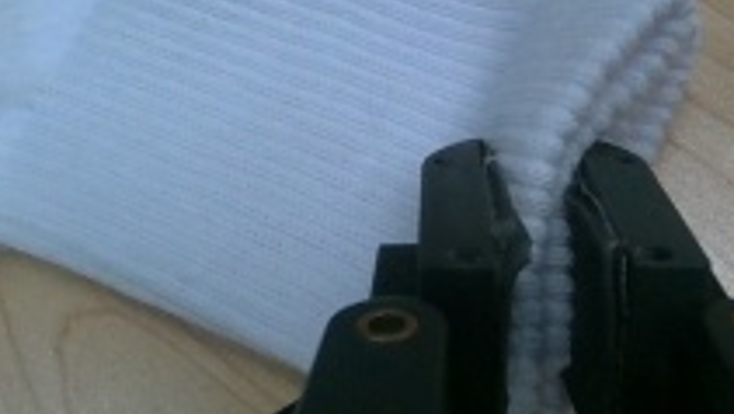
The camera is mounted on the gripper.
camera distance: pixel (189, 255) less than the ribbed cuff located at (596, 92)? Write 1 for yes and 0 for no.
0

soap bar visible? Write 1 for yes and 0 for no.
0

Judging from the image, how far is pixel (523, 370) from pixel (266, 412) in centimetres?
3.7 centimetres

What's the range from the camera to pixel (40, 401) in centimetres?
13.5 centimetres

